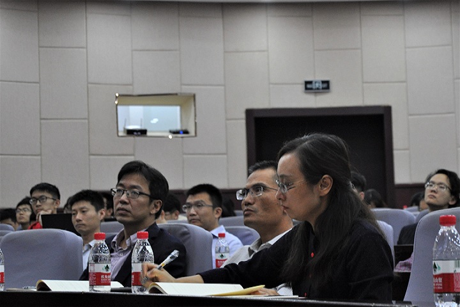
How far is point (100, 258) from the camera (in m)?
2.869
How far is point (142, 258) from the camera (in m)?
2.820
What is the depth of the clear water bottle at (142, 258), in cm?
285.0
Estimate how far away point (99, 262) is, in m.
2.869
